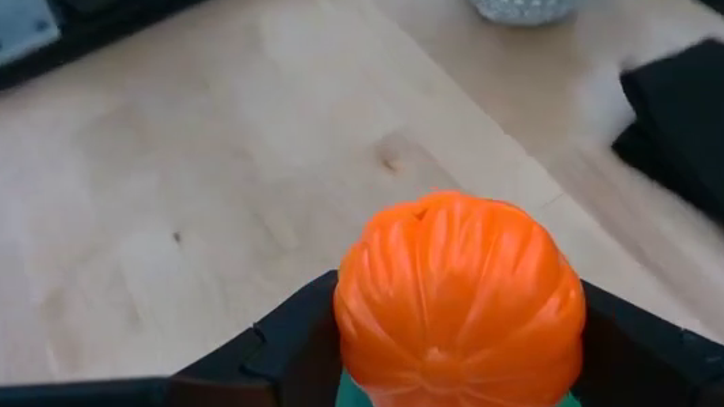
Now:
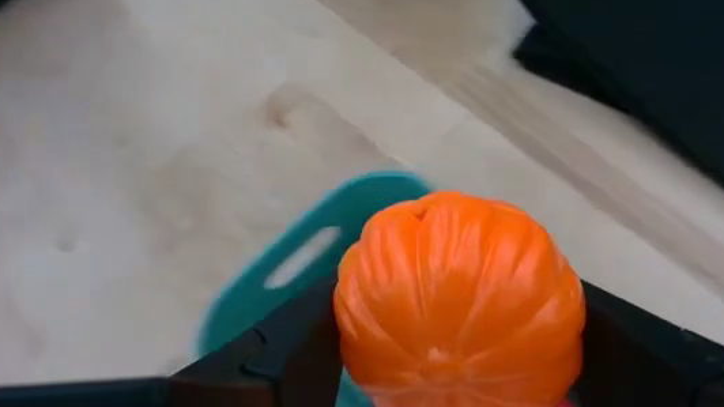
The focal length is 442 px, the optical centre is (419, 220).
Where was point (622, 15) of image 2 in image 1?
[717, 129]
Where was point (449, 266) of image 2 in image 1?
moved
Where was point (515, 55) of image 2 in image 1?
[612, 145]
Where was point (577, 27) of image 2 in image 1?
[677, 133]
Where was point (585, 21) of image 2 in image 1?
[684, 129]
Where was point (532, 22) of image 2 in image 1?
[628, 119]
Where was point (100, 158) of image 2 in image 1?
[220, 167]
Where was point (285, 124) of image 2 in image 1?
[393, 168]
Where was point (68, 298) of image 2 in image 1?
[172, 289]
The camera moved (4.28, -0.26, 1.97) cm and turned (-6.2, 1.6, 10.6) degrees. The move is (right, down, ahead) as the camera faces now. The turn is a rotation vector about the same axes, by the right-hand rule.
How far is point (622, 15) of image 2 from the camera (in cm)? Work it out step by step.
Same point in image 1: (717, 129)
Lens distortion: small
Corrected for the turn = (717, 129) rotated by (6.2, -1.6, -10.6) degrees = (683, 26)
Shift in x = 683 - 622 = 61 px
Pixels from centre = 683 - 419 = 264 px
Depth = (focal length * move right - pixels from centre * move ahead) / shift = (442 * 4.28 - 264 * 1.97) / 61 = (1891.76 - 520.08) / 61 = 1371.68 / 61 = 22.5 cm
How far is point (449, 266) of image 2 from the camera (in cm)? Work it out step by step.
Same point in image 1: it moved, so can't triangulate
Estimated depth ≈ 7.3 cm
